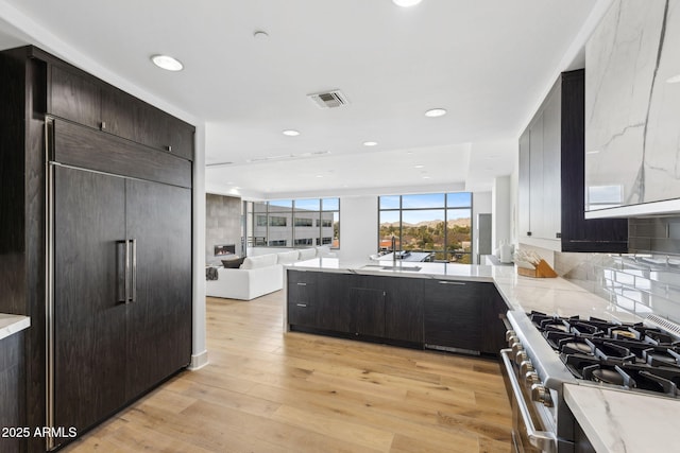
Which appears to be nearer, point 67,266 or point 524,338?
point 524,338

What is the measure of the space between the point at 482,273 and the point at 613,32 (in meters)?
2.61

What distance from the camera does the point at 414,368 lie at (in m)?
2.97

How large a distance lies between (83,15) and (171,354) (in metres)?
2.43

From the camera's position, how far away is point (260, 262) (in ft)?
19.7

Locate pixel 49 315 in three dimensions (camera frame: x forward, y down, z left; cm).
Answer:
(174, 51, 165)

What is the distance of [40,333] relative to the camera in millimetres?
1712

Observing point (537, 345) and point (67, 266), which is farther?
point (67, 266)

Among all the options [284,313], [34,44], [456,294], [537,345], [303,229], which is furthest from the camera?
[303,229]

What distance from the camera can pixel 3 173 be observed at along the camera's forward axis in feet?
5.55

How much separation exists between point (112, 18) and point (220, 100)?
0.97 m

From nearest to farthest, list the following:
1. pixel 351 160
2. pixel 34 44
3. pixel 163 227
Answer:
pixel 34 44
pixel 163 227
pixel 351 160

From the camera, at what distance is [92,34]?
165 centimetres

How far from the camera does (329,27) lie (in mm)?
1553

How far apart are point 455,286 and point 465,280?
0.42 ft

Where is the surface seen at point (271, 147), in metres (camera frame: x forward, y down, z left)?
(3.85, -0.99, 0.86)

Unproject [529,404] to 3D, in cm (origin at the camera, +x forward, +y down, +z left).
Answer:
(116, 68, -72)

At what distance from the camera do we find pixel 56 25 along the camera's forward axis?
1583mm

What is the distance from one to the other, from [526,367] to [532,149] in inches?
74.2

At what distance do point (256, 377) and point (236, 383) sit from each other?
0.61ft

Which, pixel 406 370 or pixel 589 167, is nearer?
pixel 589 167

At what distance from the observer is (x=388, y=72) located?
6.59 feet

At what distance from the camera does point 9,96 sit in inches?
66.7
